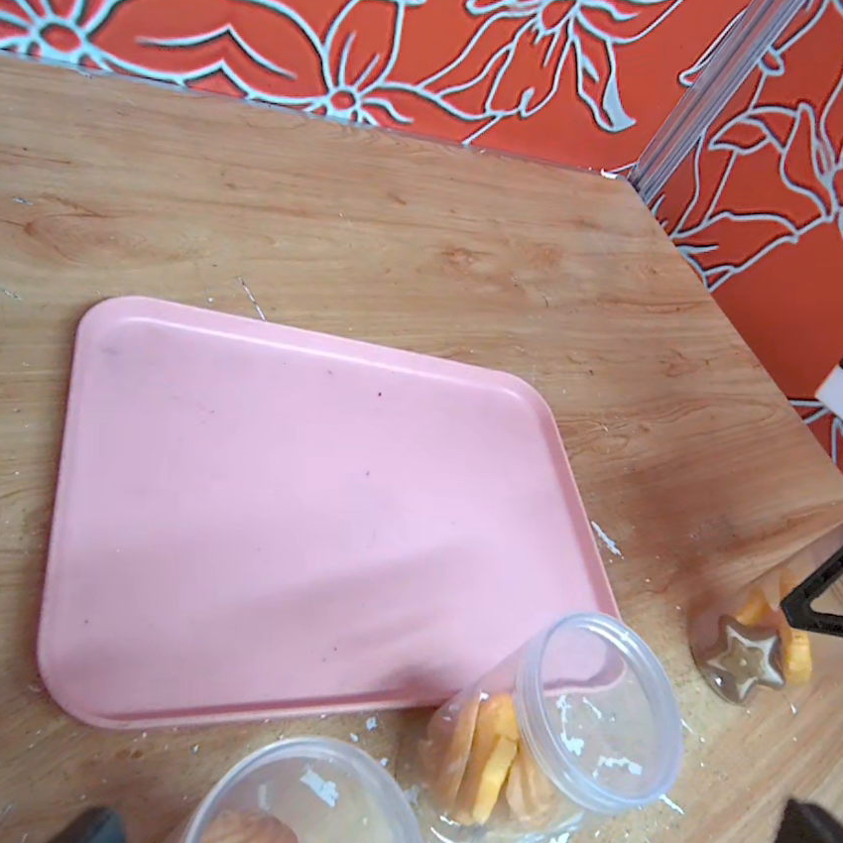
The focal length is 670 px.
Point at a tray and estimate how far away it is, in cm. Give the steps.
Position in the image: (324, 533)
Opposite edges: (55, 503), (604, 573)
Size in the image = sqrt((604 - 55)^2 + (573 - 503)^2) = 553 px
Real size: about 31.4 cm
Distance = focal length * real size / size in the image = 670 * 31.4 / 553 = 38.0 cm
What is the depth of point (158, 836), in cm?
25.3
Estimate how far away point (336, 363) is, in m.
0.431
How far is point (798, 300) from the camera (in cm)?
78.9
